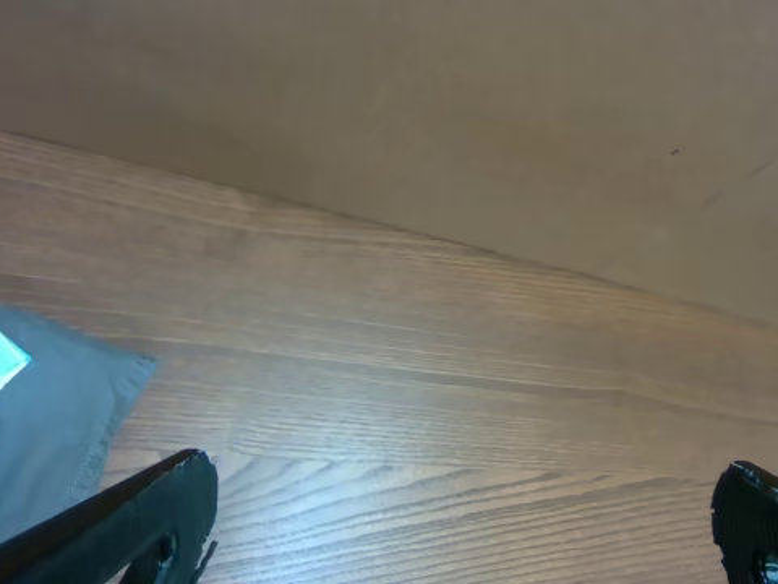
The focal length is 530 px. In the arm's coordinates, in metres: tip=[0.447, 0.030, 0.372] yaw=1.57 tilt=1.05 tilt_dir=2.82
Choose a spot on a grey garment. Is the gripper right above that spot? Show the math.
Grey garment: pixel (54, 416)
Spot straight below the gripper: (220, 556)
Gap right in the picture ≈ -0.119 m
Gap up in the picture ≈ 0.072 m
Picture right, in the arm's axes = (cos(yaw), sin(yaw)) = (cos(1.57), sin(1.57)) = (0.001, 1.000)
Picture up, in the arm's axes = (-sin(yaw), cos(yaw)) = (-1.000, 0.001)
Move = gap right × picture right + gap up × picture up = -0.119 × (0.001, 1.000) + 0.072 × (-1.000, 0.001) = (-0.072, -0.119) m
Target = tip + move = (0.447, 0.030) + (-0.072, -0.119) = (0.375, -0.089) m
Distance to move = √((-0.072)² + (-0.119)²) = 0.139 m
Lined up (within 0.02 m)? 0.139 ≥ 0.02, so no
